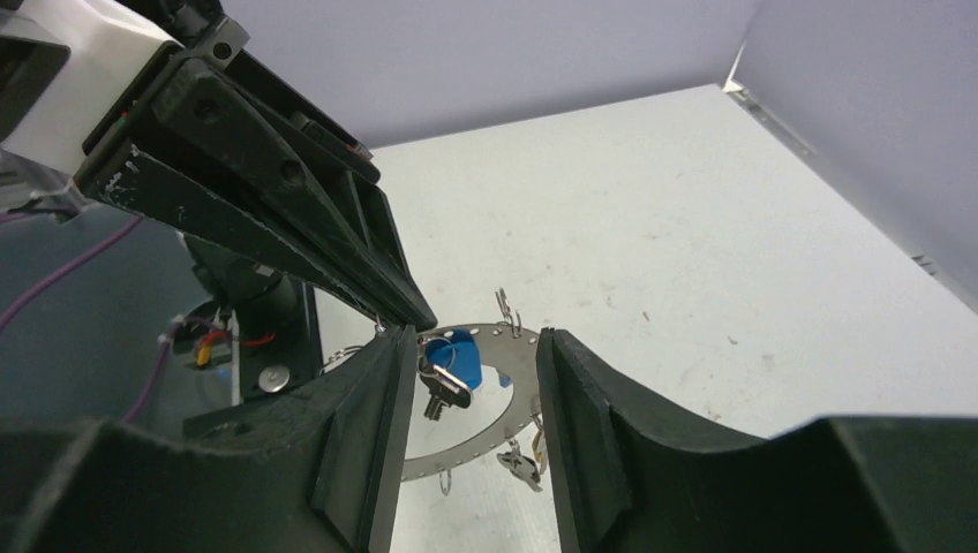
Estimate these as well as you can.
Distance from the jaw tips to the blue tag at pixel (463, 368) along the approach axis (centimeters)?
2.0 centimeters
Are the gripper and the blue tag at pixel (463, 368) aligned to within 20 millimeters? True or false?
false
